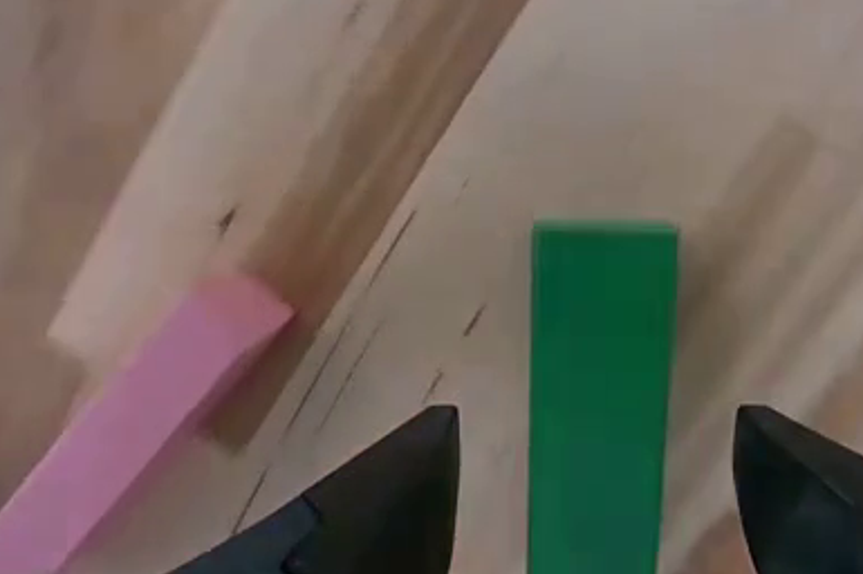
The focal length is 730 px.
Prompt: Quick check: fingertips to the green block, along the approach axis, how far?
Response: 22 mm

